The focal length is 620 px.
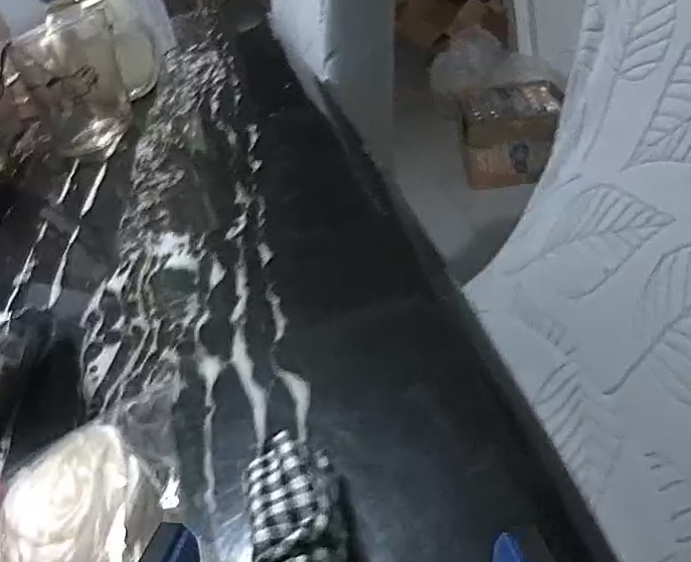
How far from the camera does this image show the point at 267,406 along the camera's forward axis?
203mm

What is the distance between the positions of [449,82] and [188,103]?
1571 mm

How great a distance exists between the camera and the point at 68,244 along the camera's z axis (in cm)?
34.4

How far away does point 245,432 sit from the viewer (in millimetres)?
195

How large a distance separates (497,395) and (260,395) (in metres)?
0.08

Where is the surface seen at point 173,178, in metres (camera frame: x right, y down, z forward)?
(-0.108, -0.067, 0.381)

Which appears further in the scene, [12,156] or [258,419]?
[12,156]

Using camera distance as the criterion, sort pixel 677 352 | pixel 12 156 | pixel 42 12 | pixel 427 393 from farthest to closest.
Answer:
1. pixel 42 12
2. pixel 12 156
3. pixel 677 352
4. pixel 427 393

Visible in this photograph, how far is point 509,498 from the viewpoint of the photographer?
0.16 m

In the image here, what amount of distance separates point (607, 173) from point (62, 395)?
39.5 centimetres

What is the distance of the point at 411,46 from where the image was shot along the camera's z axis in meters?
2.33

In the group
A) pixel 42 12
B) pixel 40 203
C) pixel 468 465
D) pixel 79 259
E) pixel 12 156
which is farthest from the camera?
pixel 42 12

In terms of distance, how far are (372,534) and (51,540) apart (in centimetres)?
9.4

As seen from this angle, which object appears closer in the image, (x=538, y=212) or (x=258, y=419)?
(x=258, y=419)

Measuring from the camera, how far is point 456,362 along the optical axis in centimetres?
20.4

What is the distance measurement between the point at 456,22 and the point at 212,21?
1535mm

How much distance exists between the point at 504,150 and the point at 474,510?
1.63m

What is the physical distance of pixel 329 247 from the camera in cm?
27.5

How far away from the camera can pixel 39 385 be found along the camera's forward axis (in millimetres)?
239

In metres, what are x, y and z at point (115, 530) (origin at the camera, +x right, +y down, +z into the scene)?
(-0.063, 0.066, 0.150)

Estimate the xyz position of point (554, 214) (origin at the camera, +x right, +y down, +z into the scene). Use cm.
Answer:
(17.3, -5.8, 49.5)

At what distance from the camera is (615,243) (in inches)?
16.59

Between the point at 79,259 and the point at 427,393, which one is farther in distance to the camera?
the point at 79,259
